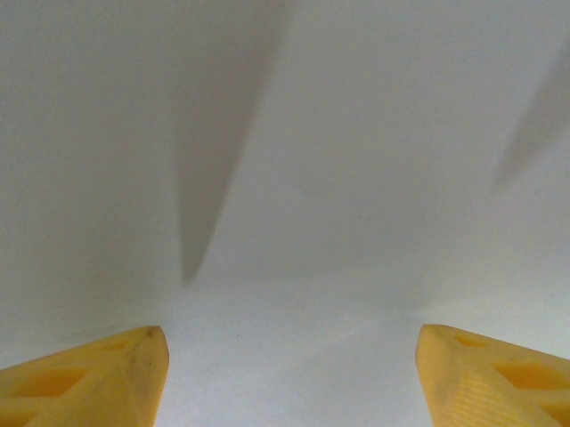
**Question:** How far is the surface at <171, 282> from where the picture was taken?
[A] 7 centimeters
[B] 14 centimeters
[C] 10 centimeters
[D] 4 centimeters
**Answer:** [C]

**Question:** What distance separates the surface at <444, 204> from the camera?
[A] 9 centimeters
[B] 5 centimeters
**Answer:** [A]

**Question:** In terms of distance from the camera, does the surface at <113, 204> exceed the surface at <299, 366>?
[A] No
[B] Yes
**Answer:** [A]

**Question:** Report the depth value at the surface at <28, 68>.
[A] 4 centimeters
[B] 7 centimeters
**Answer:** [B]

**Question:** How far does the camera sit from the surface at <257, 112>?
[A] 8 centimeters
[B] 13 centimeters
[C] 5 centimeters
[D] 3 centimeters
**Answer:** [A]

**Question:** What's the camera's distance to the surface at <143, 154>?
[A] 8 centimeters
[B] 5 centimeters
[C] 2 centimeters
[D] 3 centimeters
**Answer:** [A]

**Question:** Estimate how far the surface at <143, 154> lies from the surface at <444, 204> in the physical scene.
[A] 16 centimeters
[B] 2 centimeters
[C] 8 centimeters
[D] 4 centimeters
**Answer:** [C]

